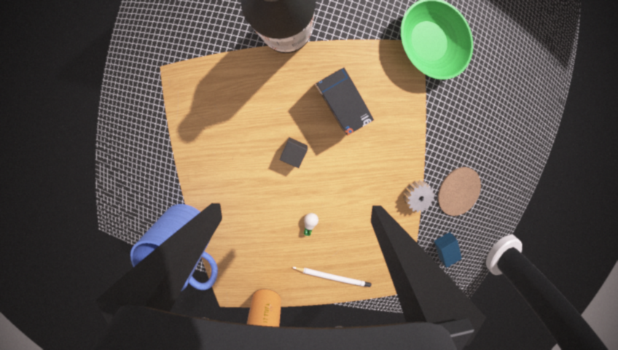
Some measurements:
Along the gripper's forward direction, how far do the fingertips have left to the pen at pixel 334,277? I need it in meters.
=> 0.203
Is the TCP nearer the cube at pixel 294,152 or the can at pixel 264,308?
=> cube
For a student exercise: find the displacement, in the gripper frame, from the fingertips to the bulb at pixel 310,223. I need it in meters.
=> 0.007 right, 0.114 down, 0.189 forward
Give the horizontal offset in the image from the fingertips to the gear at pixel 418,195. I need it in meters.
=> 0.167 right
Is the box at pixel 344,101 on the gripper's line, within 0.042 m?
=> nope
Which way should I jog the tool to line it up with the pen at pixel 334,277, left or right?
=> right
